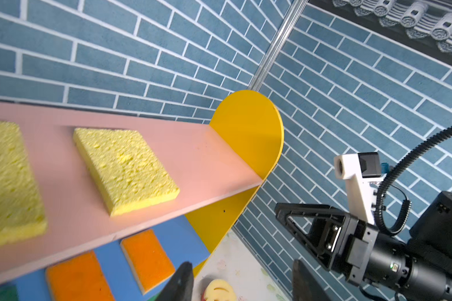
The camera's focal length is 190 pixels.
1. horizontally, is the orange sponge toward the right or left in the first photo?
left
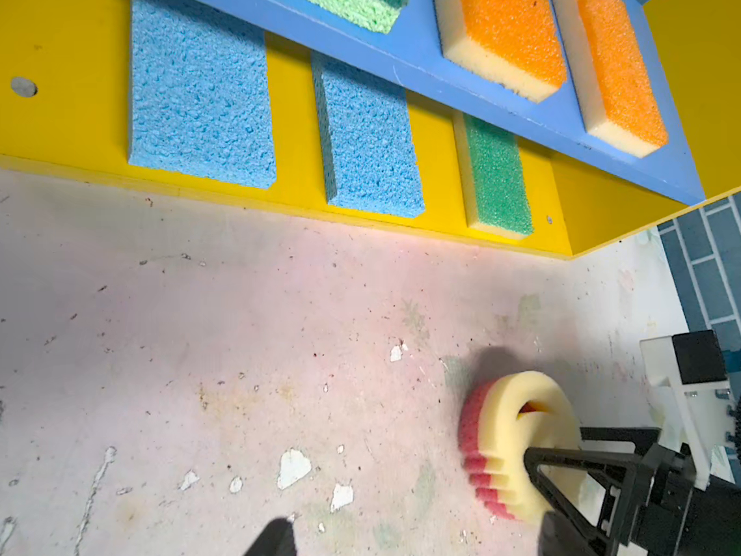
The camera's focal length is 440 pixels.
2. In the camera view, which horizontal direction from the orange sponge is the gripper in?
left
